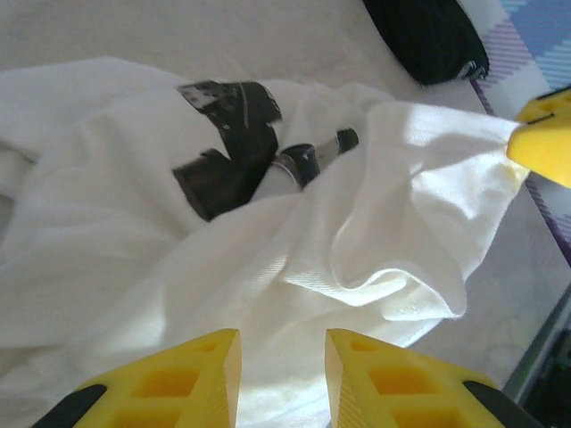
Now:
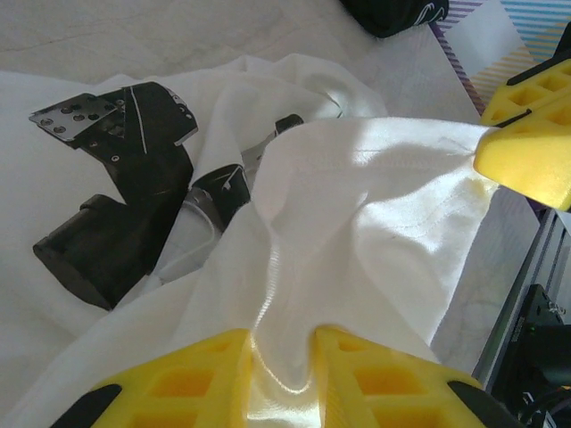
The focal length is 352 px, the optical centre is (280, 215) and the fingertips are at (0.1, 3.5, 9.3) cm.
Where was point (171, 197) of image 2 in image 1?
[260, 163]
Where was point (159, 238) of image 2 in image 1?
[248, 191]
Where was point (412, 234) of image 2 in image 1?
[455, 199]
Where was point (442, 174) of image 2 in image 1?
[481, 154]
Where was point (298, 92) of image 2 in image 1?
[356, 111]
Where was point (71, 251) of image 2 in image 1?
[192, 181]
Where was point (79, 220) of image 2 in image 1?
[199, 162]
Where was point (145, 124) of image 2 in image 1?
[249, 107]
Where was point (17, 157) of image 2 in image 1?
[166, 112]
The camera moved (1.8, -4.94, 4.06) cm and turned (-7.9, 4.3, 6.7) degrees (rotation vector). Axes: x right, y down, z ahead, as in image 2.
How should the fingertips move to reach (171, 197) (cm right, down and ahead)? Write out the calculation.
Same point in image 1: (260, 163)
Lens distortion: small
With the camera's turn undone = (260, 163) rotated by (7.9, -4.3, -6.7) degrees = (223, 116)
Disparity in y = 116 - 197 = -81 px
Pixels from centre = 116 - 215 = -99 px
Depth = (focal length · move down - pixels from centre · move ahead) / disparity = (352 · (-4.94) - (-99) · 4.06) / (-81) = (-1738.88 - (-401.94)) / (-81) = -1336.94 / (-81) = 16.5 cm
Right of the camera = (x - centre x) · depth / focal length = (171 - 280) · 16.5 / 352 = -5.1 cm
Down from the camera = (y - centre y) · depth / focal length = (197 - 215) · 16.5 / 352 = -0.8 cm
From the fingertips = (right, down, depth) - fingertips = (-5.1, -0.8, 16.5) - (0.1, 3.5, 9.3) = (-5.2, -4.3, 7.2) cm
Between the fingers? no
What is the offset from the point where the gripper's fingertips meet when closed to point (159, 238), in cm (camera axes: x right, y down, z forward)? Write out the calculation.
Same point in image 1: (248, 191)
Lens distortion: small
With the camera's turn undone = (248, 191) rotated by (7.9, -4.3, -6.7) degrees = (215, 147)
Disparity in y = 147 - 238 = -91 px
Pixels from centre = 147 - 215 = -68 px
Depth = (focal length · move down - pixels from centre · move ahead) / disparity = (352 · (-4.94) - (-68) · 4.06) / (-91) = (-1738.88 - (-276.08)) / (-91) = -1462.8 / (-91) = 16.1 cm
Right of the camera = (x - centre x) · depth / focal length = (159 - 280) · 16.1 / 352 = -5.5 cm
Down from the camera = (y - centre y) · depth / focal length = (238 - 215) · 16.1 / 352 = 1.1 cm
From the fingertips = (right, down, depth) - fingertips = (-5.5, 1.1, 16.1) - (0.1, 3.5, 9.3) = (-5.6, -2.4, 6.8) cm
Between the fingers? no
